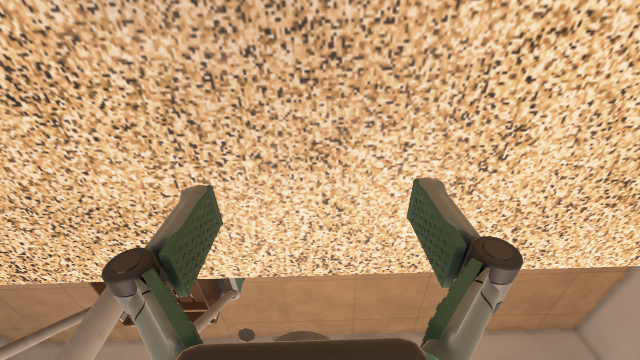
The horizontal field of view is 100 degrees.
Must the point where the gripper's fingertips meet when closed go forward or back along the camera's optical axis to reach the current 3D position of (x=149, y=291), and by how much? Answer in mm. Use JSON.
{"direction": "back", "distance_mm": 56}

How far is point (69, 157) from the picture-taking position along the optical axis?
183 millimetres

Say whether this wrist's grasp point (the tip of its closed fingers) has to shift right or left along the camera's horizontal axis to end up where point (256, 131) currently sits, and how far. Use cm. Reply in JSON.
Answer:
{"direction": "left", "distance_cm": 3.8}

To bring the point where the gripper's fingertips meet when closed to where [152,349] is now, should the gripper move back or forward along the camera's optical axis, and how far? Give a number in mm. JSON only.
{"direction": "back", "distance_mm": 62}

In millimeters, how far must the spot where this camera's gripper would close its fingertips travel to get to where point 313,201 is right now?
71

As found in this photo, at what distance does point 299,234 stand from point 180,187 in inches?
3.88

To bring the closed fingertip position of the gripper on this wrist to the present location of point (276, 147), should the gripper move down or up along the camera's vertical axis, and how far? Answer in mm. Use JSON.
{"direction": "up", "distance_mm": 32}

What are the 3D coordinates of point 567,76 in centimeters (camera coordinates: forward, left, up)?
(15.7, -14.5, 6.1)

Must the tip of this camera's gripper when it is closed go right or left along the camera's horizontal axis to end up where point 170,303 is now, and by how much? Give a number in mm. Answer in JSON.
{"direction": "left", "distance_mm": 40}

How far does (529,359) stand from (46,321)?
3.32 m

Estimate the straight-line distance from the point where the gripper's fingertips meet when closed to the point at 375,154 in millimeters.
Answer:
69

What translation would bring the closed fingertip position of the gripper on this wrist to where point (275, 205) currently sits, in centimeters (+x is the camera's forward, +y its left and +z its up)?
(7.2, 3.1, -0.9)

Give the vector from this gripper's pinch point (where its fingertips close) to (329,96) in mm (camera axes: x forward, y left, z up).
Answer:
(26, -9, 61)

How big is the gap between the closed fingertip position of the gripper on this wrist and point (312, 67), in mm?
76

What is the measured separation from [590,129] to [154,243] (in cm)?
25.6

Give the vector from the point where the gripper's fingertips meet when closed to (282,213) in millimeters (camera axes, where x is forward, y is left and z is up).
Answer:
(77, 27, -16)

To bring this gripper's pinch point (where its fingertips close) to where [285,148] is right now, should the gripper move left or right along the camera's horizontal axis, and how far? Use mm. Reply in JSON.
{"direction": "left", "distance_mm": 20}

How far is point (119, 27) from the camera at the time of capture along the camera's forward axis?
0.14m

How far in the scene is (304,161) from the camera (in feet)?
0.61

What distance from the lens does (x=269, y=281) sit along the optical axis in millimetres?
1637
